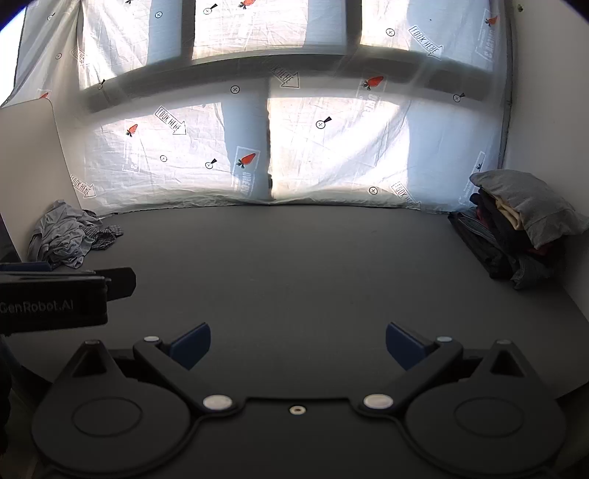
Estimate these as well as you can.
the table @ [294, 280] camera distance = 0.581 m
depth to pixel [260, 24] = 0.641 m
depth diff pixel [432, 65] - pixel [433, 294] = 0.131 m
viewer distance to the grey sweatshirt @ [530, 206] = 0.482 m
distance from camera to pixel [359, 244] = 0.707 m
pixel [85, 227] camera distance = 0.766 m
